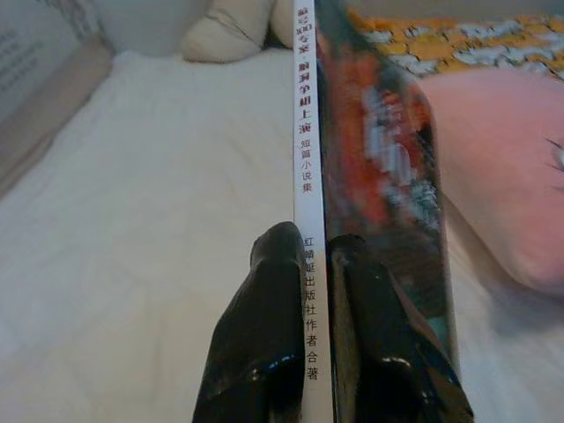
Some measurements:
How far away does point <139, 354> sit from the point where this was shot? Around 33.1 centimeters
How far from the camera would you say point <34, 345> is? Around 34.1 centimeters
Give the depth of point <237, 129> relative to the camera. Around 69.4 centimeters
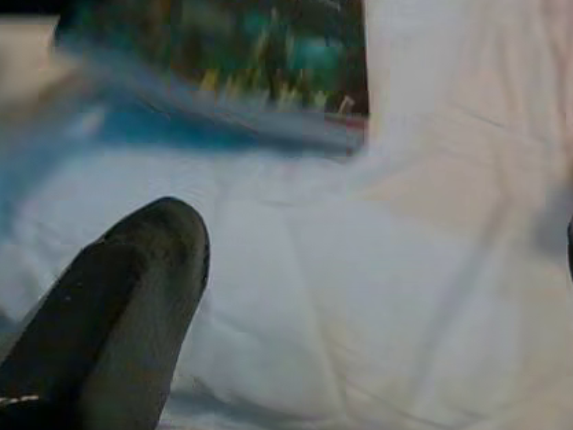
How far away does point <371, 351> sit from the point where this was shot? Around 24.4 centimeters
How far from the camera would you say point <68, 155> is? Around 28.9 centimeters
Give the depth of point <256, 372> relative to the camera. Around 25.3 centimeters
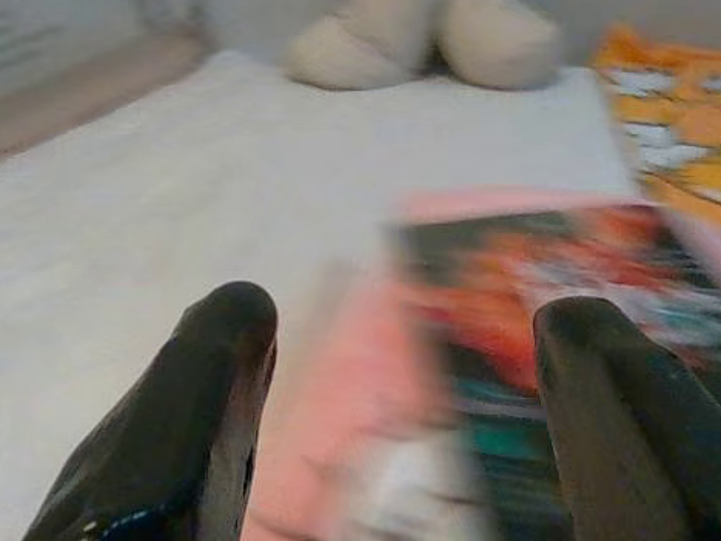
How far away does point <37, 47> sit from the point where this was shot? Around 91.7 centimeters
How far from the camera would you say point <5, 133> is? Around 82.6 centimeters
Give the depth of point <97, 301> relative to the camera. Around 50.5 centimeters
